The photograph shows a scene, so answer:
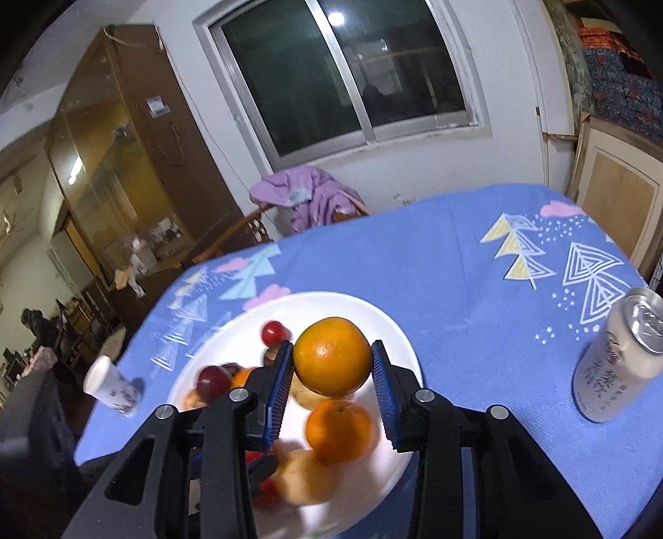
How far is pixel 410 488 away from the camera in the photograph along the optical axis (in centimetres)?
12.9

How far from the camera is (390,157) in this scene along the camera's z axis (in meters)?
1.06

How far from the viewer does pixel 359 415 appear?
14.8 centimetres

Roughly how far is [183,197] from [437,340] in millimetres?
1189

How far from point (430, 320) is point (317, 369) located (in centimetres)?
16.7

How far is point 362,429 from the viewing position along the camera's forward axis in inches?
5.61

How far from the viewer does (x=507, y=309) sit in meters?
0.21

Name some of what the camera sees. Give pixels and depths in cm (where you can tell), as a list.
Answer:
- paper cup [110,384]
- blue tablecloth [456,257]: 28.6 cm
- drink can [618,365]

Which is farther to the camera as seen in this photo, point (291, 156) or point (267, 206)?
point (291, 156)

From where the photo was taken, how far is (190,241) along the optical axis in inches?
42.26

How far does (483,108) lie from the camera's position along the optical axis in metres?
0.81

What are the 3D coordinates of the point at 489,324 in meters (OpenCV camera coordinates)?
(0.146, 0.038, 0.206)

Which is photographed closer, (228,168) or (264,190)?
(264,190)

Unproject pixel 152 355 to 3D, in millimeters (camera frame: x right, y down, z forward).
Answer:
(-332, 132, 368)

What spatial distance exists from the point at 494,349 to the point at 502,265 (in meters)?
0.11

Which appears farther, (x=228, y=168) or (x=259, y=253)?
(x=228, y=168)

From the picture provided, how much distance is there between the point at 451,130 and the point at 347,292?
110.0 centimetres

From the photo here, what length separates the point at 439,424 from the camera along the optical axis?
0.06 meters
